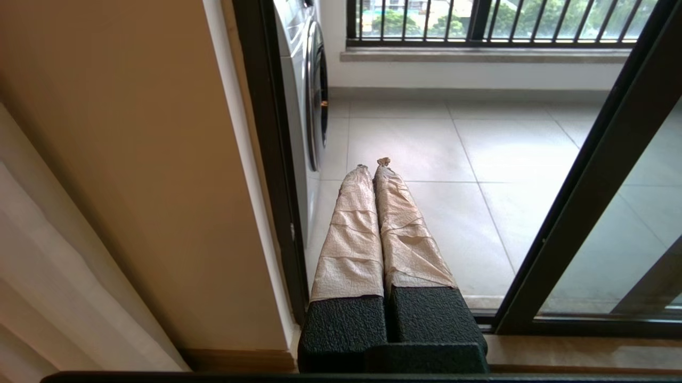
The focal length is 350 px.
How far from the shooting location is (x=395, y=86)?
2234mm

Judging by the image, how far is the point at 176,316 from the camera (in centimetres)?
88.0

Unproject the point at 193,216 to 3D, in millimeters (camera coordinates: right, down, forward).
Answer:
(-266, 31, 612)

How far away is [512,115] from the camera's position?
2078 millimetres

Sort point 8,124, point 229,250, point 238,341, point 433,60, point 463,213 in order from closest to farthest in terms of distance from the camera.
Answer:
1. point 8,124
2. point 229,250
3. point 238,341
4. point 463,213
5. point 433,60

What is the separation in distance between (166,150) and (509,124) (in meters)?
1.970

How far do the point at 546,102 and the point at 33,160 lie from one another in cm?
249.0

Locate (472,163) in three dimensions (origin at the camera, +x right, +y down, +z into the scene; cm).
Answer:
(65.8, -18.3, 174.6)

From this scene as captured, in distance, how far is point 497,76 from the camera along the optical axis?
2.175m

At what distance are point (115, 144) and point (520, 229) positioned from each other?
1419 mm

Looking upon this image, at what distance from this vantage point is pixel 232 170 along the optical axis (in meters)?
0.530

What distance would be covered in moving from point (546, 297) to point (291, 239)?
66.4 cm

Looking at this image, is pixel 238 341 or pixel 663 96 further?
pixel 238 341

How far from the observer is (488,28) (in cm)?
215.0

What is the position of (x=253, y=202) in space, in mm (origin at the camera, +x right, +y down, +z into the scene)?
(-151, 7, 583)

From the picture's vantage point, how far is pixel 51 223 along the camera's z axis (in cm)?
54.8

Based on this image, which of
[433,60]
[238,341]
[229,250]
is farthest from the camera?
[433,60]

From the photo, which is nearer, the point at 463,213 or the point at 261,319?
the point at 261,319

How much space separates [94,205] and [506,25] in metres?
2.388

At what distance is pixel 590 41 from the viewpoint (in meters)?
2.171

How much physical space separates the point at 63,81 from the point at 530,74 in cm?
241.0

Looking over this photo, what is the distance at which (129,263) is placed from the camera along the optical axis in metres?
0.737

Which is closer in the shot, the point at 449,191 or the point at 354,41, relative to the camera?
the point at 449,191
